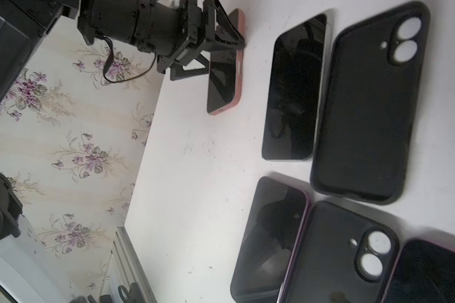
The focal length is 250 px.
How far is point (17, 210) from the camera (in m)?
0.329
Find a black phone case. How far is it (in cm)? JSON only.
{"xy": [359, 162], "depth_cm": 21.4}
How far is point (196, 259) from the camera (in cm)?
38.9
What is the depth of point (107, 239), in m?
0.744
